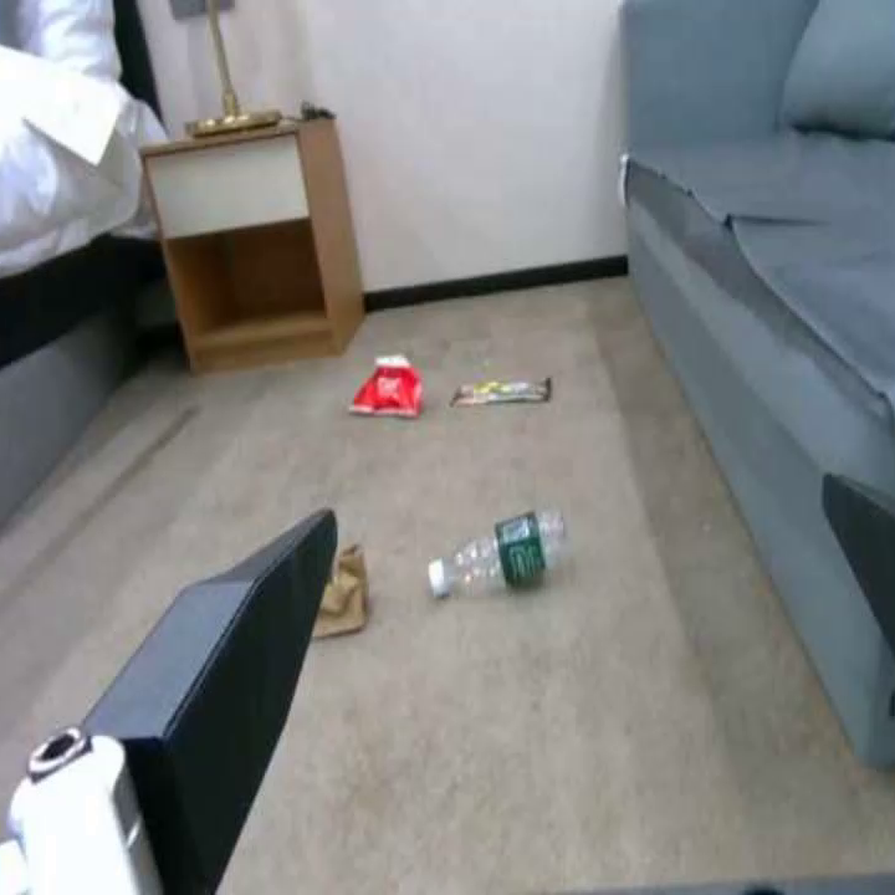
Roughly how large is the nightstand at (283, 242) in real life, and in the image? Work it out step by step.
True size: about 46.7 cm
Edges: (166, 262), (351, 232)
Size in the image = sqrt((351 - 166)^2 + (262 - 232)^2) = 187 px
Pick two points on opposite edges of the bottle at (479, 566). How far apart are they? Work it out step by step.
True size: about 17.5 cm
Edges: (430, 583), (564, 538)
Size in the image = sqrt((564 - 430)^2 + (583 - 538)^2) = 141 px
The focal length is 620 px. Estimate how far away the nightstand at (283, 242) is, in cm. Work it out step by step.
Depth = focal length * true size / size in the image = 620 * 46.7 / 187 = 154.8 cm
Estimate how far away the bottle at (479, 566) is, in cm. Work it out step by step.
Depth = focal length * true size / size in the image = 620 * 17.5 / 141 = 77.0 cm
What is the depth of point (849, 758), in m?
0.541
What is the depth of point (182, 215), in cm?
149.1
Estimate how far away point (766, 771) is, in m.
0.542
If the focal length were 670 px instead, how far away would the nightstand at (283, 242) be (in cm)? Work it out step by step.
Depth = focal length * true size / size in the image = 670 * 46.7 / 187 = 167.3 cm
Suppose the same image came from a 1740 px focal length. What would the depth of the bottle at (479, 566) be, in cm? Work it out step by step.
Depth = focal length * true size / size in the image = 1740 * 17.5 / 141 = 216.0 cm
